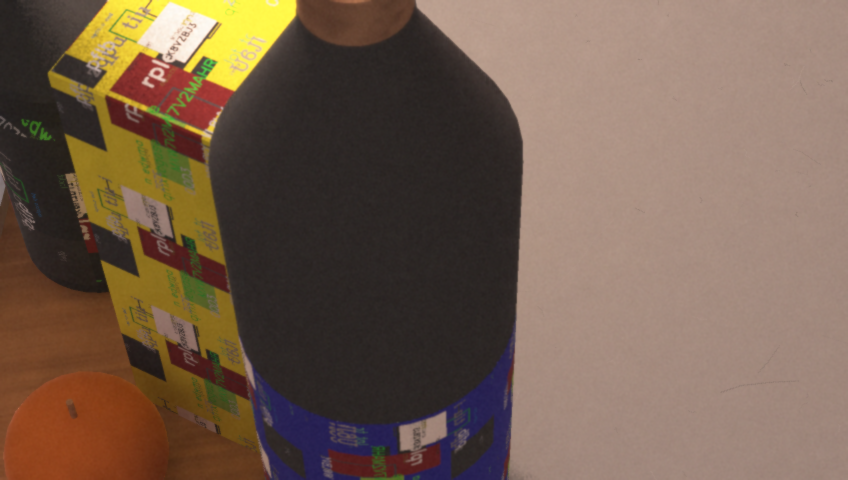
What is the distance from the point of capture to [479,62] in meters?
0.84

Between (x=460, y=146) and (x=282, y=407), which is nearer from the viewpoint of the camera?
(x=460, y=146)

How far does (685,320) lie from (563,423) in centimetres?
7.0

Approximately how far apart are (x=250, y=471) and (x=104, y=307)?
10.0 centimetres

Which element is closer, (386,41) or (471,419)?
(386,41)

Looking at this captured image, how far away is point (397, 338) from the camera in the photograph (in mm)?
521

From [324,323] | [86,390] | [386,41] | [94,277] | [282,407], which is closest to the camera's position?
[386,41]

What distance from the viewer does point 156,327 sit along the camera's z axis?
2.246 feet

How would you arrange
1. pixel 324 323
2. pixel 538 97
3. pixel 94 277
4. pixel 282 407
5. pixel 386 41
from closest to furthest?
pixel 386 41 → pixel 324 323 → pixel 282 407 → pixel 94 277 → pixel 538 97

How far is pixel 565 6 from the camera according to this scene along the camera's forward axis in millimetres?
859

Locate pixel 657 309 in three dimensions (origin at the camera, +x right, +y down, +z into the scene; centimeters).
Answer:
(9.6, 2.8, 76.5)

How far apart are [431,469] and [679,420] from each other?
0.17 metres

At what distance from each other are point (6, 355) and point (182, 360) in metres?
0.10

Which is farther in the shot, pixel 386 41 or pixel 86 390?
pixel 86 390

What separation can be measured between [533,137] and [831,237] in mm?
135

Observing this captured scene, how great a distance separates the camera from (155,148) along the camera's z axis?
0.58 m

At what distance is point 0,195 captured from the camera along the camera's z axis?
790mm

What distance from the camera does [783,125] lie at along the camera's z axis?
81.8 cm

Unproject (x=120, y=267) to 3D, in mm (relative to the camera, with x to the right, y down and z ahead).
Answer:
(-107, 10, 660)

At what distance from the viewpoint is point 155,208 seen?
61.2cm

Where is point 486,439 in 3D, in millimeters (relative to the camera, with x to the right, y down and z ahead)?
(20, 64, 602)

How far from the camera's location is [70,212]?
719mm

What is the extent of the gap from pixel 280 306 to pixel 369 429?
63 millimetres
